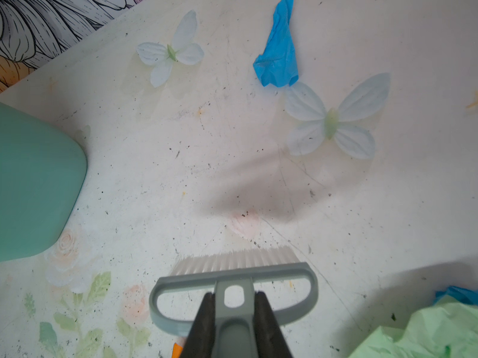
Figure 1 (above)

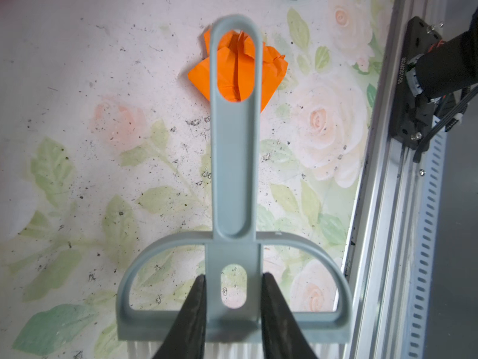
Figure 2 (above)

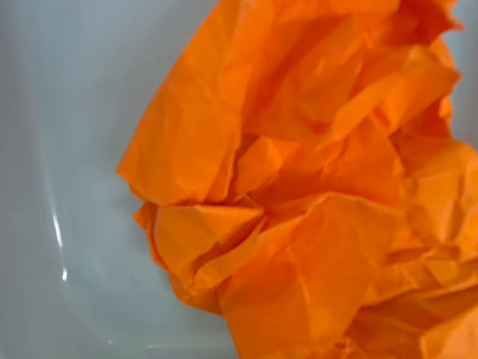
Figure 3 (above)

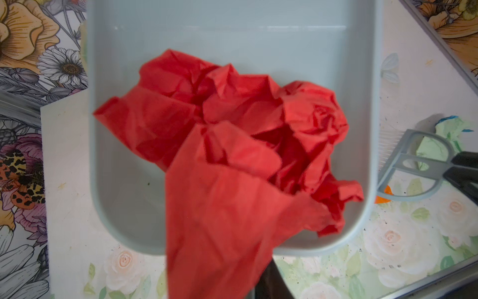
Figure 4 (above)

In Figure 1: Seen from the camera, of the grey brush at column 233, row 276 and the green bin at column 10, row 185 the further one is the green bin.
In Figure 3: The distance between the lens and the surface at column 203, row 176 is 7.8 cm.
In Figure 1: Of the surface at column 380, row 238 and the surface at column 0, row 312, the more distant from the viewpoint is the surface at column 0, row 312.
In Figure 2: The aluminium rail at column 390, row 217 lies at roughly 28.2 cm from the camera.
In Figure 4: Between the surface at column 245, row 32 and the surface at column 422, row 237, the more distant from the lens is the surface at column 422, row 237.
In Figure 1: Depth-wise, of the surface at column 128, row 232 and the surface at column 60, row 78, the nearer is the surface at column 128, row 232.
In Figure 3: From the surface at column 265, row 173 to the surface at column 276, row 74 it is 2.3 cm.
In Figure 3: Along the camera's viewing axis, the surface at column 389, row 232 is 6.9 cm out.
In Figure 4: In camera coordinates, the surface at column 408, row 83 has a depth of 43.0 cm.
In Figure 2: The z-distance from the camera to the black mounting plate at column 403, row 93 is 29.5 cm.
